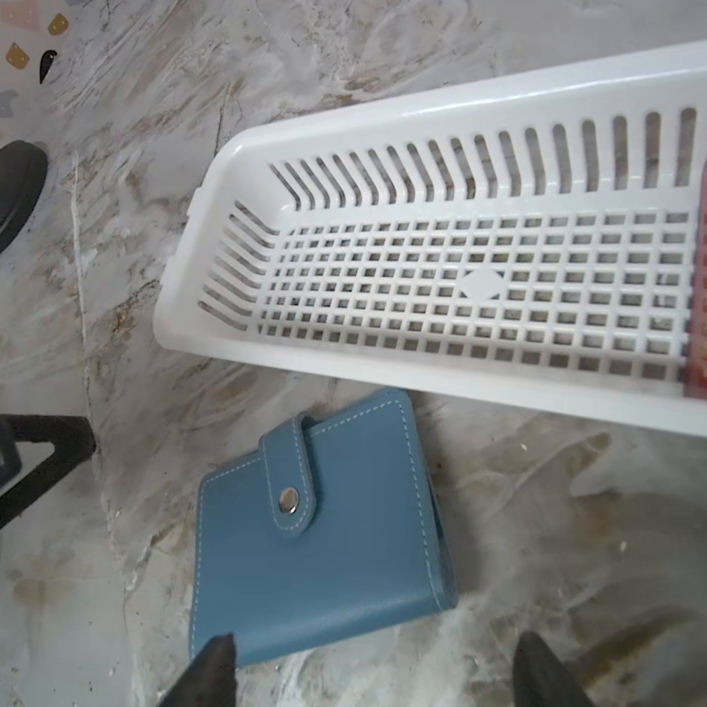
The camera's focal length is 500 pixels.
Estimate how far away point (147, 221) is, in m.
0.333
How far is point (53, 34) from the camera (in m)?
0.581
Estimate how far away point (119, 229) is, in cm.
34.8
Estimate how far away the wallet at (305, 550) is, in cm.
17.3
